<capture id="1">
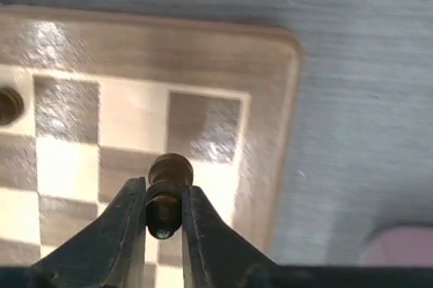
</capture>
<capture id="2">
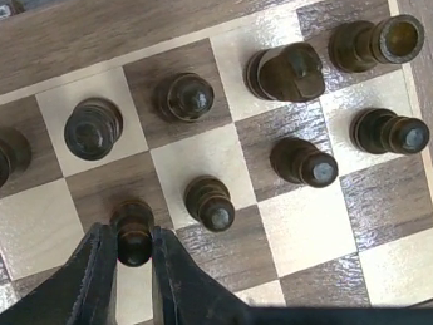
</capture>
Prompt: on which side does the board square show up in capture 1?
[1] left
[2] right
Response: 1

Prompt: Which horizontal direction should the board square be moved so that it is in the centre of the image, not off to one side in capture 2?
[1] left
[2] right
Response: 2

